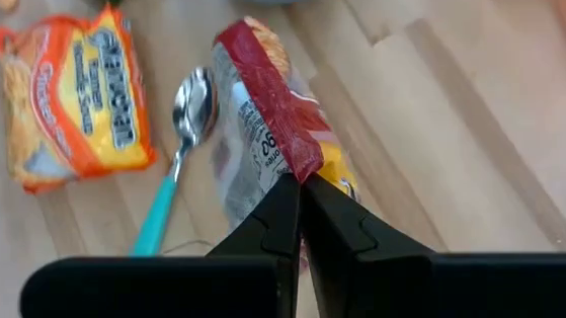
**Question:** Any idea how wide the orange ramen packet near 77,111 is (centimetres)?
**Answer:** about 9.7 centimetres

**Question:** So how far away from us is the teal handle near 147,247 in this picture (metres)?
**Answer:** about 0.239 metres

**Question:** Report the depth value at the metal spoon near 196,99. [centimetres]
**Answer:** about 24.3 centimetres

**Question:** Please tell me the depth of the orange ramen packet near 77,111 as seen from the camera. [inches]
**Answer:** about 9.2 inches

